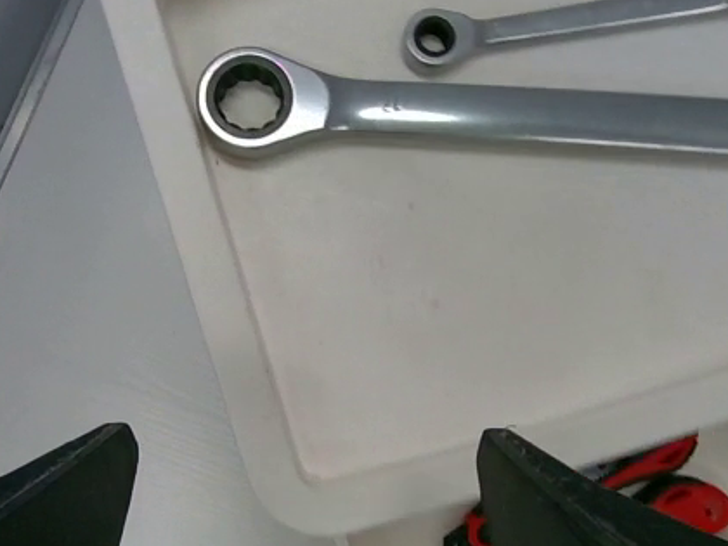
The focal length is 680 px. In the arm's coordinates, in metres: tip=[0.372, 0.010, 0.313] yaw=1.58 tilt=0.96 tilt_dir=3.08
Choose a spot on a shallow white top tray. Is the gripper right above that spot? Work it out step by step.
Shallow white top tray: pixel (477, 370)
Going straight down, the gripper lands at: (295, 432)
Offset right in the image: about 0.058 m
Offset up in the image: about 0.019 m
Image right, in the arm's axes = (cos(yaw), sin(yaw)) = (cos(1.58), sin(1.58)) = (-0.009, 1.000)
Image up, in the arm's axes = (-sin(yaw), cos(yaw)) = (-1.000, -0.009)
Move = offset right * image right + offset up * image up = 0.058 * (-0.009, 1.000) + 0.019 * (-1.000, -0.009) = (-0.020, 0.058) m
New position = tip + move = (0.372, 0.010) + (-0.020, 0.058) = (0.352, 0.068) m
Distance to move = sqrt((-0.020)^2 + 0.058^2) = 0.061 m
Lined up (within 0.02 m)? 0.061 >= 0.02, so no
